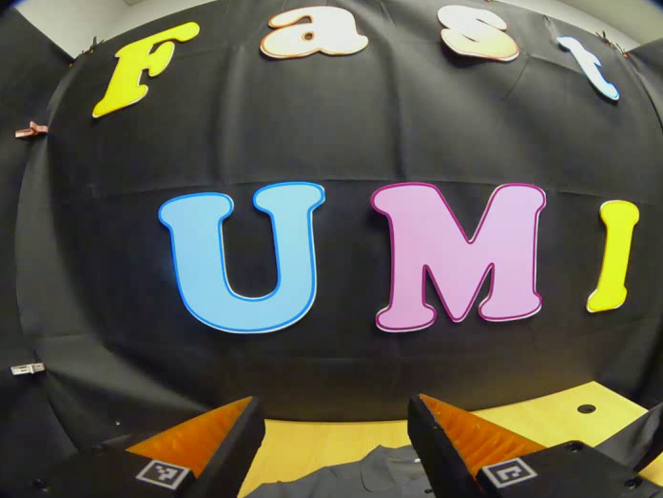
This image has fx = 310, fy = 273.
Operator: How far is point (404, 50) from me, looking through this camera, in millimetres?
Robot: 511 mm, roughly.
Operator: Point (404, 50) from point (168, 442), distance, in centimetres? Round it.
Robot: About 75 cm apart.
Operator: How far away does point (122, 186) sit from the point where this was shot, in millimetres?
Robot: It's about 576 mm away.
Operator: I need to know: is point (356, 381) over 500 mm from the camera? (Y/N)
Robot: Y
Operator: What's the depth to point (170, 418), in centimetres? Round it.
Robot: It's about 65 cm away.
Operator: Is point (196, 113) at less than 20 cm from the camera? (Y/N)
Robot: N
